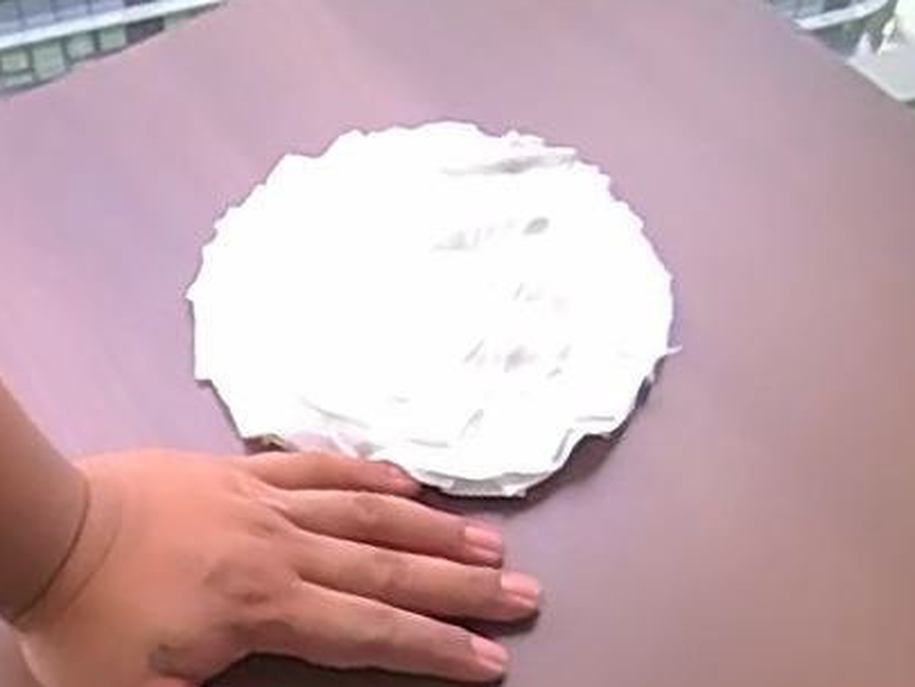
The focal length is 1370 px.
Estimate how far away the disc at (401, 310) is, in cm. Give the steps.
Edges: (186, 304), (673, 304)
Actual size ≈ 19.4 cm
Size in pixels = 673 - 186 = 487 px
Depth = focal length · actual size / size in pixels = 1370 · 19.4 / 487 = 54.6 cm
